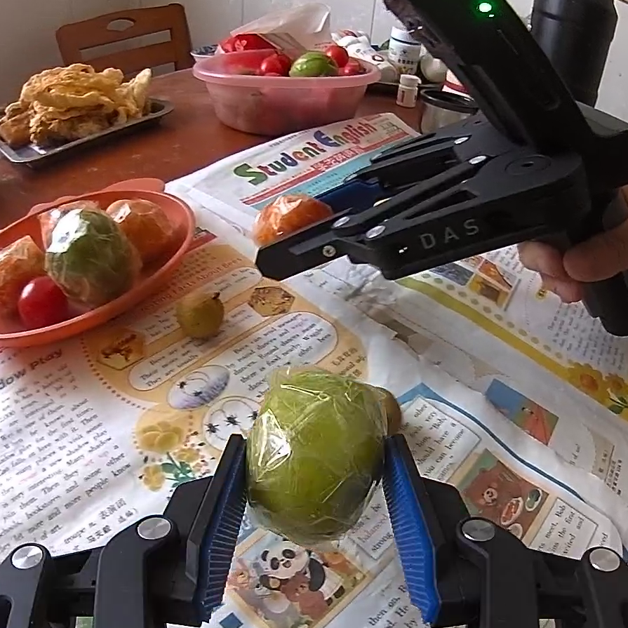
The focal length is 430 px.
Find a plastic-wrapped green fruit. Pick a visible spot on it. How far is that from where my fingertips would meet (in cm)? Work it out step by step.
Where the fingertips would meet: at (314, 458), depth ≈ 13.1 cm
Plastic-wrapped green fruit: at (316, 440), depth ≈ 10.0 cm
Ahead = object depth - fingertip depth = 10.0 - 13.1 = -3.1 cm
Right of the fingertips ≈ 0.0 cm
Down from the fingertips ≈ -1.2 cm
Total distance = √(ahead² + right² + down²) = √((-3.1)² + 0.0² + (-1.2)²) = 3.3 cm
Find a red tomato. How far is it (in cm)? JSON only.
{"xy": [43, 304], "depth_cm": 19.0}
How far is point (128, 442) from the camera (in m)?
0.165
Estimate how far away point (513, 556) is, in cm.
6.6
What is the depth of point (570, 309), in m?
0.253
